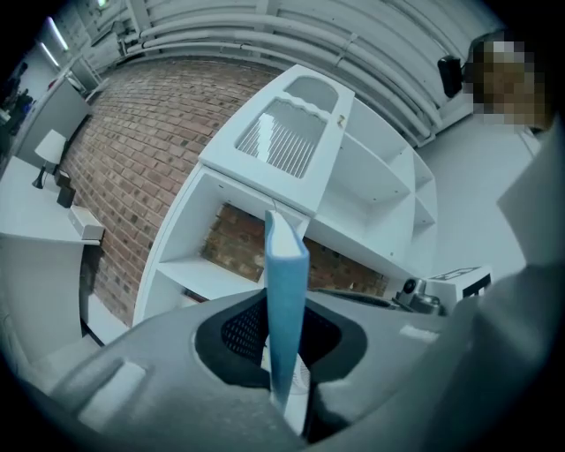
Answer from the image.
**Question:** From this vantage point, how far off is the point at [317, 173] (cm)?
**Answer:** Looks like 30.3 centimeters.

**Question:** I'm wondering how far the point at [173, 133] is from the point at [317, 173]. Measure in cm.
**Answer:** The distance is about 84.1 centimeters.

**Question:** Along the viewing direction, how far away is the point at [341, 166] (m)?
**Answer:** Roughly 0.511 meters.

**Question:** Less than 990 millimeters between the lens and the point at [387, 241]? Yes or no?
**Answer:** yes

